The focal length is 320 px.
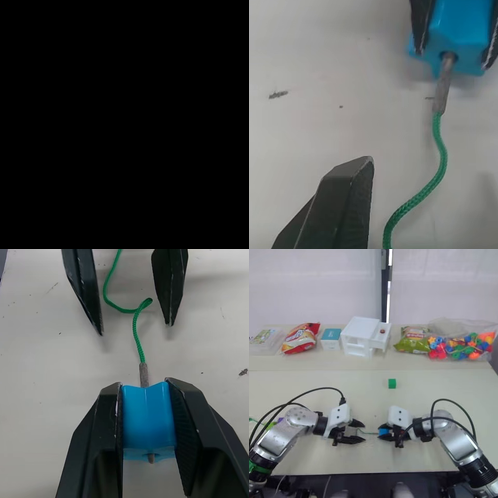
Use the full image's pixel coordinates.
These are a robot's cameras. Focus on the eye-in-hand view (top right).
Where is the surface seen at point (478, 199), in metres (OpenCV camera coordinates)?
(0.035, 0.025, 0.104)

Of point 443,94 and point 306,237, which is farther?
point 443,94

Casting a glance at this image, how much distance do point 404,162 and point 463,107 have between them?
3.4cm

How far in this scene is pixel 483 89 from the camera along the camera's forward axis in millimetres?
128

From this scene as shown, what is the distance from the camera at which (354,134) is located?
0.392 ft

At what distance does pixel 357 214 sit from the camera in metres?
0.073

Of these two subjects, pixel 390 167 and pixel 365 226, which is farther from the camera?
pixel 390 167

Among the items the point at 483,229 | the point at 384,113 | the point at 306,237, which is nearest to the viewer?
the point at 306,237

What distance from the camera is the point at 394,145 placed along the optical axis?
116 mm

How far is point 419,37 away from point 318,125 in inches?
1.91

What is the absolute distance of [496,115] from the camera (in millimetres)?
122

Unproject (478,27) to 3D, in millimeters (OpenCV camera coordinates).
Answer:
(36, -33, 108)

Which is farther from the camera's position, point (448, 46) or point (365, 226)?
point (448, 46)

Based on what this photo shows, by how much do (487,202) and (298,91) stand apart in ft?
0.271

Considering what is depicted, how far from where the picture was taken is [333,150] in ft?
0.381

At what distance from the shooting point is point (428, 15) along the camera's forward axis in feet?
0.347

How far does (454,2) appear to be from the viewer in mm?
111

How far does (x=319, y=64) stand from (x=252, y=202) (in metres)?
0.061

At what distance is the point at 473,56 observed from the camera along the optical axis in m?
0.110

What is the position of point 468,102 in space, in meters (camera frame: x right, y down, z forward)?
(0.038, -0.009, 0.125)

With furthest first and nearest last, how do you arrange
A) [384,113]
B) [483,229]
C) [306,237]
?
[384,113], [483,229], [306,237]

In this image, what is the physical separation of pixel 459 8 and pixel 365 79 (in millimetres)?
45

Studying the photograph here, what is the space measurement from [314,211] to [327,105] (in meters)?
0.064
